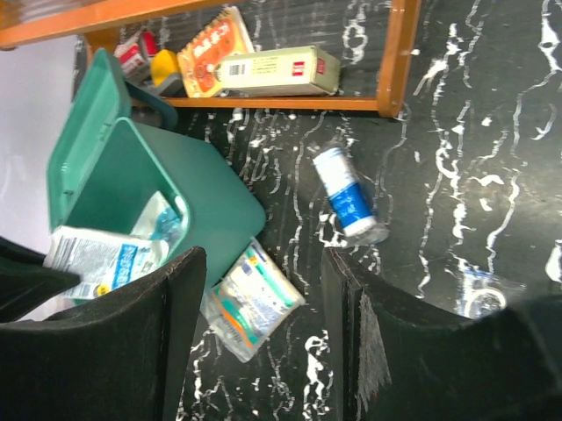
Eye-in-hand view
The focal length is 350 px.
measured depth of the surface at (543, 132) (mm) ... 259
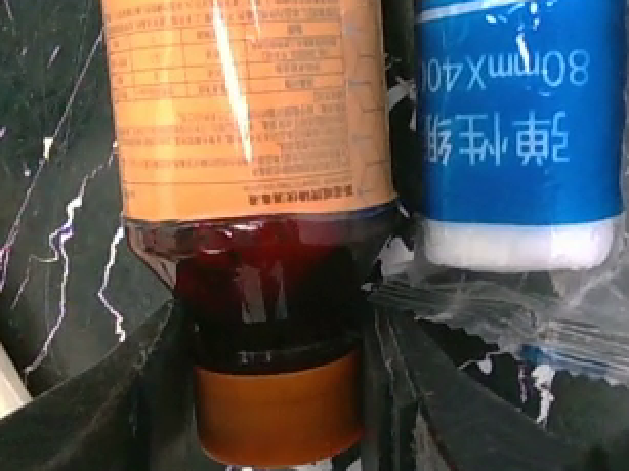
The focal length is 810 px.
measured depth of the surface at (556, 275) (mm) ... 141
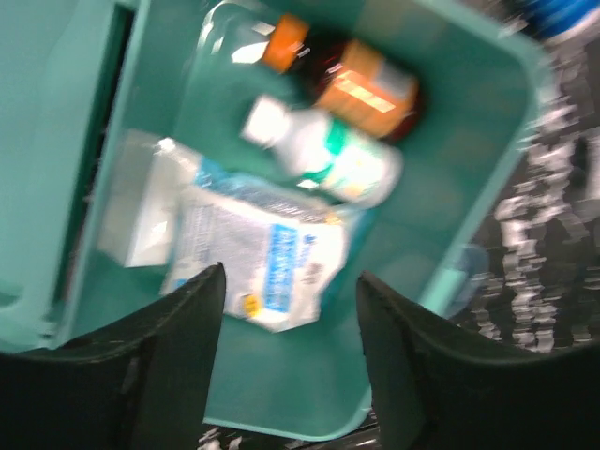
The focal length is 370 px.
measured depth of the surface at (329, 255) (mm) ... 238
